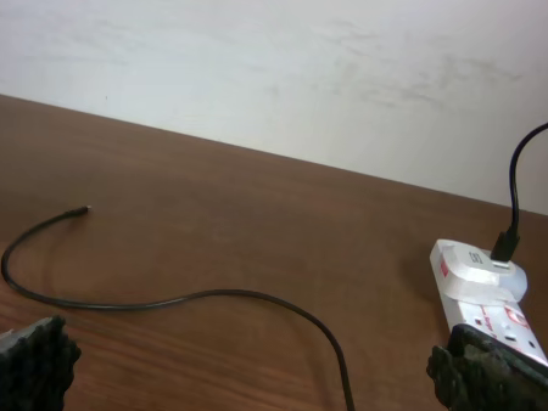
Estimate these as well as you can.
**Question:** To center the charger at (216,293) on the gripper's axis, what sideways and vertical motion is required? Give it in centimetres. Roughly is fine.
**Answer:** Shift 4cm to the left and 15cm down.

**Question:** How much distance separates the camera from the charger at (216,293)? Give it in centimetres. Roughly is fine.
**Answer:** The camera is 34cm from the charger at (216,293).

